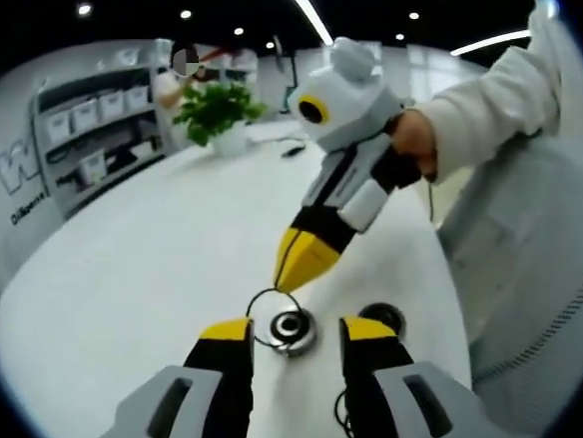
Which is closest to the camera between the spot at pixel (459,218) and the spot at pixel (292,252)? It looks like the spot at pixel (292,252) is nearer.
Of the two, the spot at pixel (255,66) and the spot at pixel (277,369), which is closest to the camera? Closer: the spot at pixel (277,369)
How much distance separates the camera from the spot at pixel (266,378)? The depth is 129 mm.
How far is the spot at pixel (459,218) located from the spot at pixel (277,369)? ~275 mm
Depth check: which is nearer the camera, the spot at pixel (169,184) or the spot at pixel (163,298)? The spot at pixel (163,298) is the nearer one.
